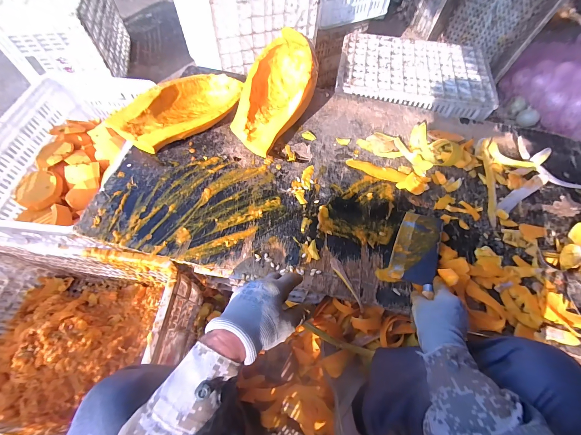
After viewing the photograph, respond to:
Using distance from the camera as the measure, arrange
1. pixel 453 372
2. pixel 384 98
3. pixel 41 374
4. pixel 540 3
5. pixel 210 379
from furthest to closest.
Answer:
pixel 540 3, pixel 384 98, pixel 41 374, pixel 453 372, pixel 210 379

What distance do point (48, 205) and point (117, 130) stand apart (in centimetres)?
33.7

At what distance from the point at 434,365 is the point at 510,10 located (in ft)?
5.217

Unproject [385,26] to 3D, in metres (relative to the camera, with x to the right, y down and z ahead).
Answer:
(0.609, -1.231, 1.625)

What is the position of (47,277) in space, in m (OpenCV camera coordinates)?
(-0.727, 0.181, 0.756)

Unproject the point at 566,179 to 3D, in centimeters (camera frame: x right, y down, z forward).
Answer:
(71.5, -9.9, 65.5)

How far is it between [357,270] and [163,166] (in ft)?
1.706

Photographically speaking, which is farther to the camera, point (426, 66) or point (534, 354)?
point (426, 66)

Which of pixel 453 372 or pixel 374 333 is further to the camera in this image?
pixel 374 333

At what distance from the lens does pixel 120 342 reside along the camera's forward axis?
0.642 metres

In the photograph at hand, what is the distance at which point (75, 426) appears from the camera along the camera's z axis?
267 mm

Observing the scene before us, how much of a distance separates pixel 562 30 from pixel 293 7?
7.027 feet

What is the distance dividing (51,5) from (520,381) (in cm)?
166.3

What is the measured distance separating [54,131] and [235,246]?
808 millimetres

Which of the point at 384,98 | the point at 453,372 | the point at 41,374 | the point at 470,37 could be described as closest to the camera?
the point at 453,372

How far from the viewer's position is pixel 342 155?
0.666 m

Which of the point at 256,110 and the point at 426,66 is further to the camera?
the point at 426,66

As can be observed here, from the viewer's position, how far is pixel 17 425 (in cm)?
51.3

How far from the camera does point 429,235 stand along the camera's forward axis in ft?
1.760

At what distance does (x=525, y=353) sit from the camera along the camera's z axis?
0.341 m

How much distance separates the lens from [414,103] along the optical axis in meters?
0.833

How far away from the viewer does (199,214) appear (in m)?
0.566

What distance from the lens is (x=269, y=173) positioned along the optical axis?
2.065 feet
